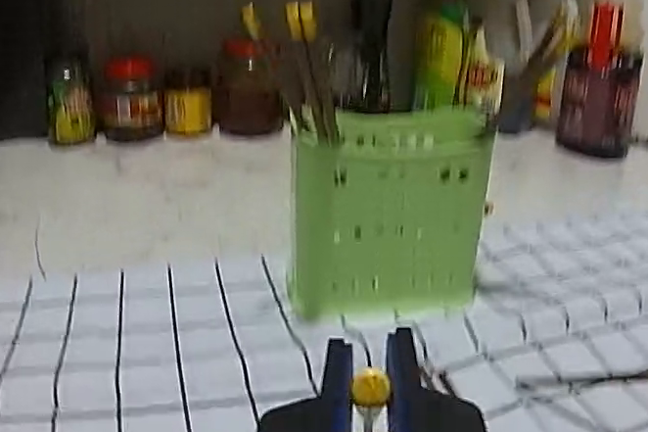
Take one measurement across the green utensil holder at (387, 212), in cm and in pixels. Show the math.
Real size ≈ 13.4 cm
Edges: (294, 211), (485, 206)
Size in pixels = √((485 − 294)² + (211 − 206)²) = 191 px
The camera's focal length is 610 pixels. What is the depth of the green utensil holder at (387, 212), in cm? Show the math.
Depth = focal length × real size ÷ size in pixels = 610 × 13.4 ÷ 191 = 42.8 cm
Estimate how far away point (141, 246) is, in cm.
51.8
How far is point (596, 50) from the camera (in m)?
0.772
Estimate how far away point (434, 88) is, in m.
0.880
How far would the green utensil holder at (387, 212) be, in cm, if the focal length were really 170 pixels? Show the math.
Depth = focal length × real size ÷ size in pixels = 170 × 13.4 ÷ 191 = 11.9 cm
